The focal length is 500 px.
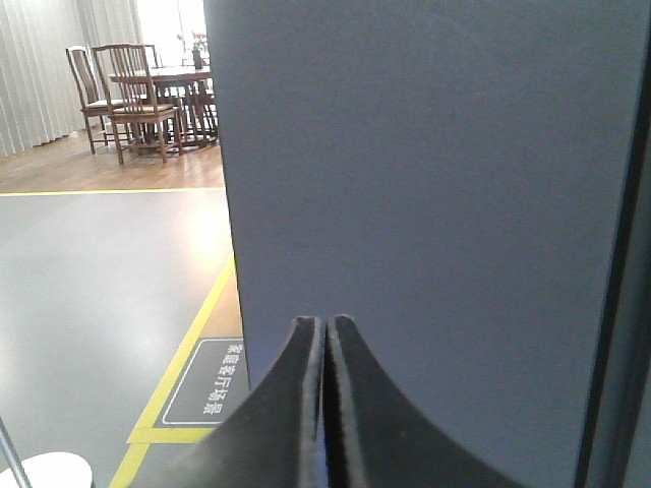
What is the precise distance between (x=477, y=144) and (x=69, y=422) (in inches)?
60.69

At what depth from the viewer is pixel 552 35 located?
1.404 ft

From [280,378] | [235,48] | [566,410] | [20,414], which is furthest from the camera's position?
[20,414]

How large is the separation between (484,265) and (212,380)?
4.347ft

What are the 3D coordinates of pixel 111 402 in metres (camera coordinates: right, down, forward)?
(-0.663, 0.549, 1.592)

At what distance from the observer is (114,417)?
5.011ft

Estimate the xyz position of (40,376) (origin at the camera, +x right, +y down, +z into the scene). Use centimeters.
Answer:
(-97.2, 51.6, 175.1)

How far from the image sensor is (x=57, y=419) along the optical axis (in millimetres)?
1542

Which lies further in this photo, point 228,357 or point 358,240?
point 228,357

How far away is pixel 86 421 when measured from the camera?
1.52 metres

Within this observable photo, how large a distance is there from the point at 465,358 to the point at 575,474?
21.8 cm

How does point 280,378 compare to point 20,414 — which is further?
point 20,414

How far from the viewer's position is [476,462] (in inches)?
2.59

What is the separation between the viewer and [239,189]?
49.6 centimetres

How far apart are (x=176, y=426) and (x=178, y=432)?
0.03m

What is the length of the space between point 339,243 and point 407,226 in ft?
0.23

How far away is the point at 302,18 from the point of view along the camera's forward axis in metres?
0.44

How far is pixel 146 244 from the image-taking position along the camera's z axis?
2699 mm

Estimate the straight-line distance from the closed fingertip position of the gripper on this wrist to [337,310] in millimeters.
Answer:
422

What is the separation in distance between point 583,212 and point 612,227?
0.03 metres

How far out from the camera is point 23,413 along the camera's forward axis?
1582 millimetres

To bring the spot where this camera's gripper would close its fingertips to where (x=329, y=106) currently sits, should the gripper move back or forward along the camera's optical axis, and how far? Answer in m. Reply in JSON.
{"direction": "forward", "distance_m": 0.344}

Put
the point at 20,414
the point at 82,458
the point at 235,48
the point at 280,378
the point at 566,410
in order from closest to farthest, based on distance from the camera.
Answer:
the point at 280,378 → the point at 235,48 → the point at 566,410 → the point at 82,458 → the point at 20,414

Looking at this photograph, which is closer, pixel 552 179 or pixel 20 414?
pixel 552 179

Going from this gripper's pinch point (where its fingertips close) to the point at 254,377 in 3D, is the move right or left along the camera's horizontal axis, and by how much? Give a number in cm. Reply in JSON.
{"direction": "left", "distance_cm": 7.9}

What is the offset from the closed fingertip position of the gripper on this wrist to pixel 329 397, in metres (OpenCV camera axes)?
(0.001, 0.003, -0.022)

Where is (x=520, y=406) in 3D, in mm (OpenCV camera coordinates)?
(219, 201, 570)
